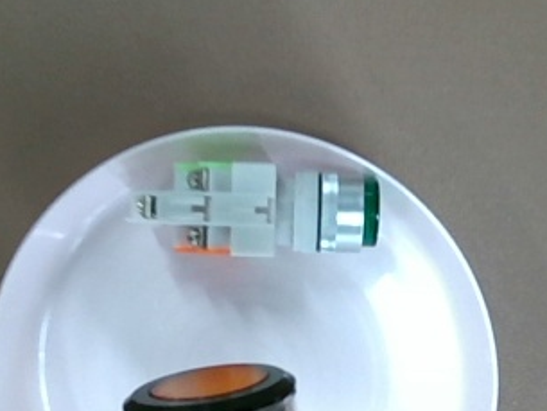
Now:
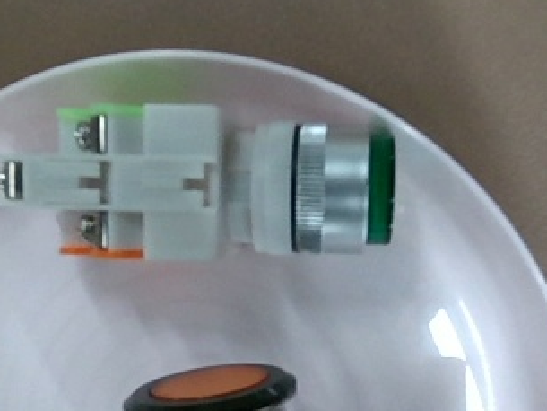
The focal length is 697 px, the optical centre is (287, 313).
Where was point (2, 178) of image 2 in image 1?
[140, 205]
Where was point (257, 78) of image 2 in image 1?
[295, 145]
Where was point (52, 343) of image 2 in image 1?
[150, 313]
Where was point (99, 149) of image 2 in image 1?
[203, 189]
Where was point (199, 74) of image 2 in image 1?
[259, 142]
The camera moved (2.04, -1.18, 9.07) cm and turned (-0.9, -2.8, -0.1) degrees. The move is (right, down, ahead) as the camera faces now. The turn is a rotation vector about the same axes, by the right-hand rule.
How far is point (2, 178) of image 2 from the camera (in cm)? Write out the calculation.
In image 1: (140, 205)
Lens distortion: small
With the camera's turn undone = (140, 205) rotated by (0.9, 2.8, 0.1) degrees = (175, 195)
Parallax in x = 175 - 2 = 173 px
Pixels from centre = 175 - 287 = -112 px
Depth = (focal length * move right - pixels from centre * move ahead) / parallax = (697 * 2.04 - (-112) * 9.07) / 173 = (1421.88 - (-1015.84)) / 173 = 2437.72 / 173 = 14.1 cm
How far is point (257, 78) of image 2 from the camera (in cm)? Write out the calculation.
In image 1: (295, 145)
Lens distortion: small
With the camera's turn undone = (295, 145) rotated by (0.9, 2.8, 0.1) degrees = (330, 133)
Parallax in x = 330 - 257 = 73 px
Pixels from centre = 330 - 287 = 43 px
Depth = (focal length * move right - pixels from centre * move ahead) / parallax = (697 * 2.04 - 43 * 9.07) / 73 = (1421.88 - 390.01) / 73 = 1031.87 / 73 = 14.1 cm
